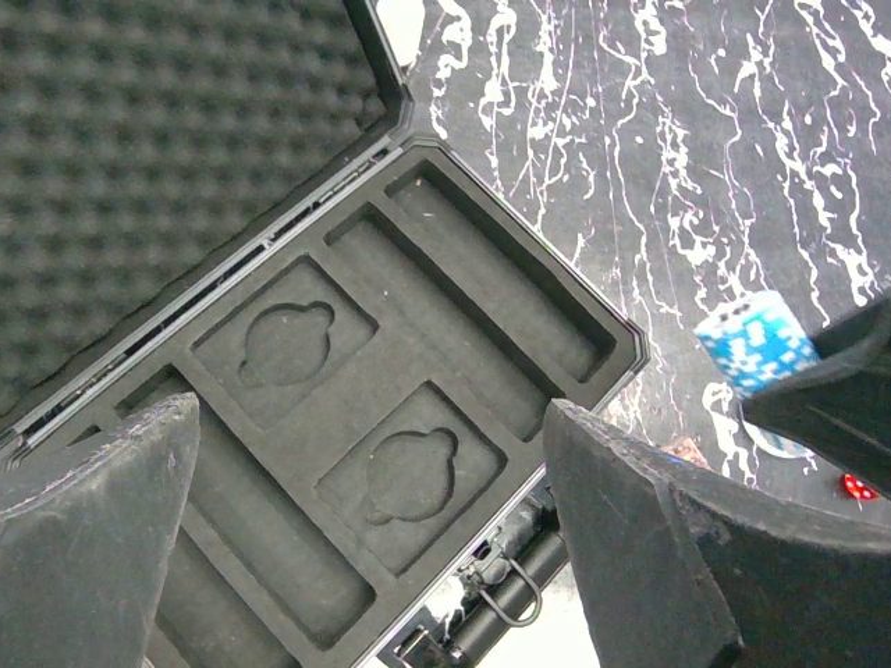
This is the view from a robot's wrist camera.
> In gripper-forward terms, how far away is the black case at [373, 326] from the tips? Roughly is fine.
6 inches
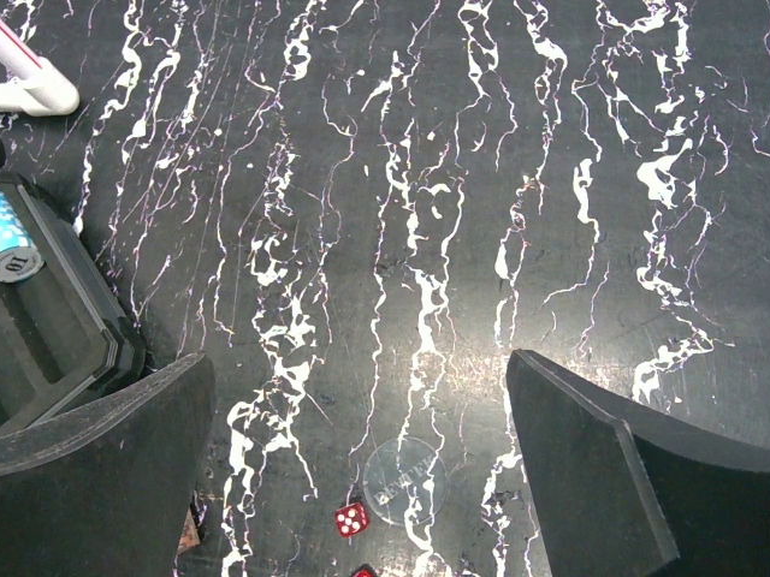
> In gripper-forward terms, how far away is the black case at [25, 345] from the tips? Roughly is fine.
5 inches
